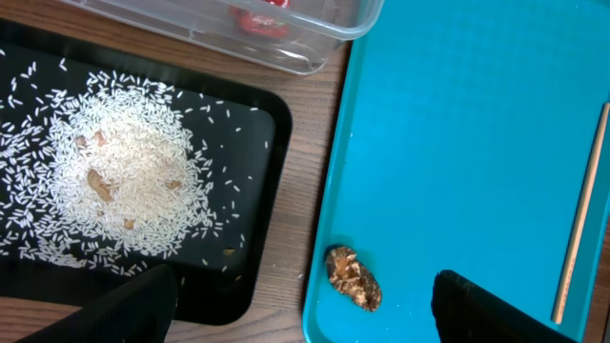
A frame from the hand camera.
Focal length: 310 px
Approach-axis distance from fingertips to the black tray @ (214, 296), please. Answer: About 12.4 cm
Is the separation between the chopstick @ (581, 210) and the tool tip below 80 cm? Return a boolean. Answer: True
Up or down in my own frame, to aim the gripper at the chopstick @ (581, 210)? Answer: Down
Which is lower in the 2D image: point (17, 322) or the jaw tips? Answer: Point (17, 322)
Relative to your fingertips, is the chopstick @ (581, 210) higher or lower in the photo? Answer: Higher
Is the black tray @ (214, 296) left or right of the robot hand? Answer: Left
